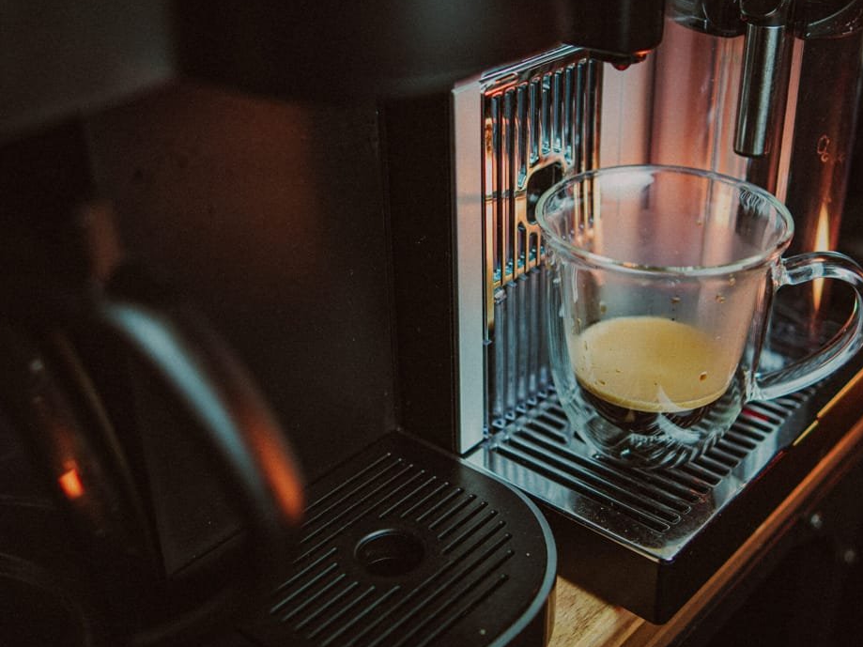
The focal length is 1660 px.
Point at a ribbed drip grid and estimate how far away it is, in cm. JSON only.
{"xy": [635, 488], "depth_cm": 57.3}
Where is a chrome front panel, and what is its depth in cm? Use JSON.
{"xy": [504, 226], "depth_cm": 57.2}
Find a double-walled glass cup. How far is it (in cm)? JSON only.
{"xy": [675, 304], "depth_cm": 57.0}
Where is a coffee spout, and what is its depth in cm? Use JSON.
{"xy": [764, 76], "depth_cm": 54.5}
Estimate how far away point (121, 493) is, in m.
0.477
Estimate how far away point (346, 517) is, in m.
0.554
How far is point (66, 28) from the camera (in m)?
0.383
